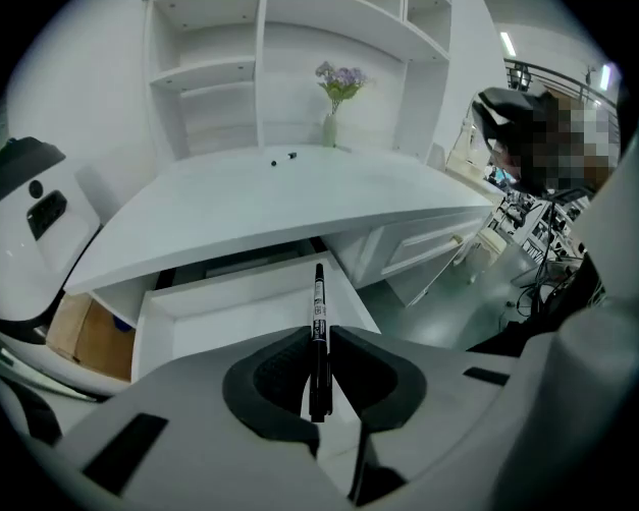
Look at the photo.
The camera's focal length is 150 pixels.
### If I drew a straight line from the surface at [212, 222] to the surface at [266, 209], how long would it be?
0.056 metres

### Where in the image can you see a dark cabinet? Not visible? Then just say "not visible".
not visible

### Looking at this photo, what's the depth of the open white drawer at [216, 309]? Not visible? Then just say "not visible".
0.178 metres

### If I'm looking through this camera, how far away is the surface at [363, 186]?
0.219 metres

